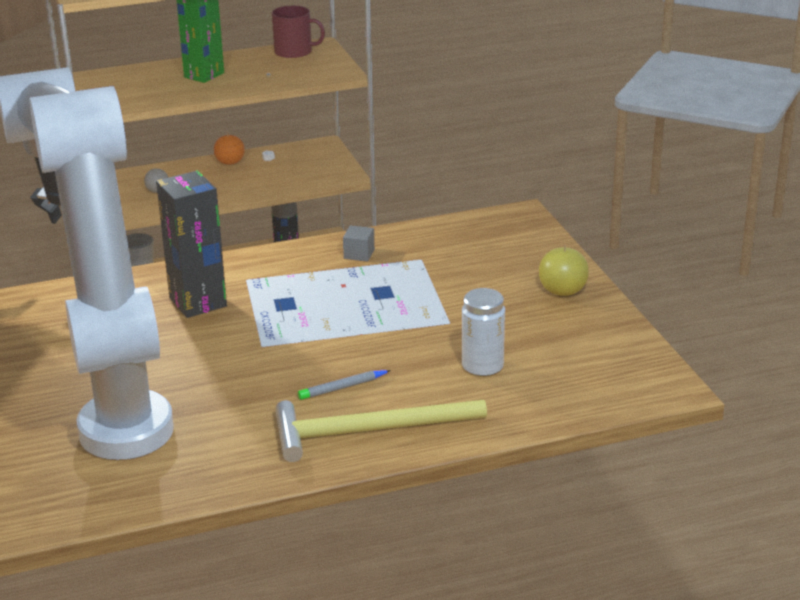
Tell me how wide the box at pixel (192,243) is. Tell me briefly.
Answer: The physical width of the box at pixel (192,243) comes out to 0.1 m.
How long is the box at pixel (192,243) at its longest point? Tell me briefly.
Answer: At its longest, the box at pixel (192,243) measures roughly 0.2 m.
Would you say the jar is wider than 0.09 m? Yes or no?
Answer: no
